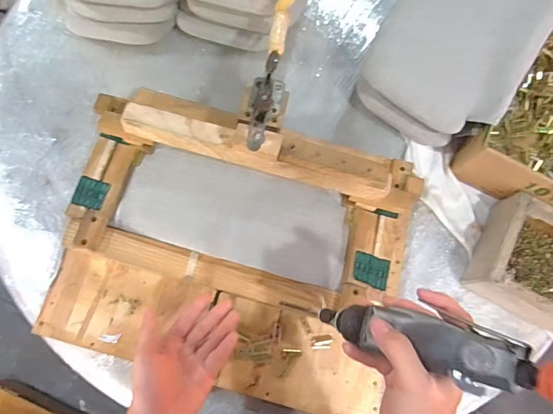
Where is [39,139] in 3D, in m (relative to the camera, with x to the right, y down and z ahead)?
(-0.421, -0.120, 0.681)

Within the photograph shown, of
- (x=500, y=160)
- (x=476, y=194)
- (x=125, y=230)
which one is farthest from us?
(x=476, y=194)

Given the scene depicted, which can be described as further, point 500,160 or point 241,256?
point 500,160

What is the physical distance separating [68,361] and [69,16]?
612mm

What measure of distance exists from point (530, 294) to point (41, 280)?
76.6 cm

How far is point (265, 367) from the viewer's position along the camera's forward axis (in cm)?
61.1

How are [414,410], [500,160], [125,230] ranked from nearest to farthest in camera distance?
[414,410], [125,230], [500,160]

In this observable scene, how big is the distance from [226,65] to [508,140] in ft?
1.78

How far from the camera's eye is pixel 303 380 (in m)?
0.62

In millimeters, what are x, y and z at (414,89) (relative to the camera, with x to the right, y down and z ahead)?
(214, -186, 665)

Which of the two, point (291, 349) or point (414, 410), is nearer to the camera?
point (414, 410)

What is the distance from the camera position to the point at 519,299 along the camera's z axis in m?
0.64

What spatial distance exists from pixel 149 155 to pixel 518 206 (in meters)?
0.59

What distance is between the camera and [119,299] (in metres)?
0.60

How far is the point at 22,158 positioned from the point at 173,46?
34.3 centimetres

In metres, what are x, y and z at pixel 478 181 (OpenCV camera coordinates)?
(0.338, -0.043, 0.723)

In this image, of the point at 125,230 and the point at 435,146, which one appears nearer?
the point at 125,230

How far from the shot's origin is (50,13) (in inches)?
29.20

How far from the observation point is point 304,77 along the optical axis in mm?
788

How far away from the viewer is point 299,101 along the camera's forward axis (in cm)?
77.4

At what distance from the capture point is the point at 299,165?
0.58 metres

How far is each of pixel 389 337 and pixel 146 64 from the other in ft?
2.12

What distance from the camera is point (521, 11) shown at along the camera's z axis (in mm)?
742
